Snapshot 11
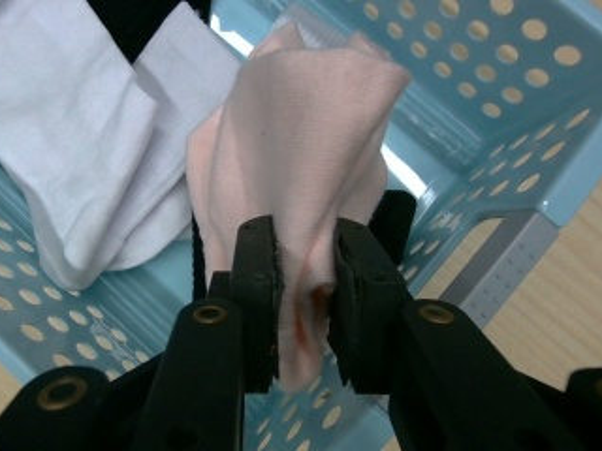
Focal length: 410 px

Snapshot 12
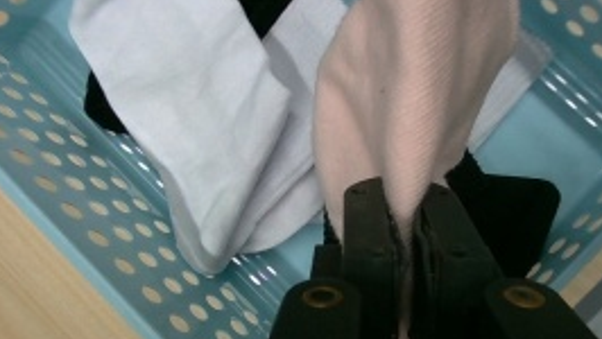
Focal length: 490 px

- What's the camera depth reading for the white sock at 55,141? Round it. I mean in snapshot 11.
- 18 cm
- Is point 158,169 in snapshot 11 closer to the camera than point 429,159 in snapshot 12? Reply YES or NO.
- NO
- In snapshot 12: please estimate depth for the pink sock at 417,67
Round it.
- 9 cm
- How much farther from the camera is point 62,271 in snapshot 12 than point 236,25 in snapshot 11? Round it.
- 6 cm
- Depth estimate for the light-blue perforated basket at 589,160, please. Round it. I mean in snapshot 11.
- 14 cm
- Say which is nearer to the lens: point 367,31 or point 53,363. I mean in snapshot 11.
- point 53,363
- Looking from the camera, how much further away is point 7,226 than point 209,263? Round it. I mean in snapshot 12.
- 6 cm
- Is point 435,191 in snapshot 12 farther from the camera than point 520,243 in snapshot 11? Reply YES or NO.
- NO
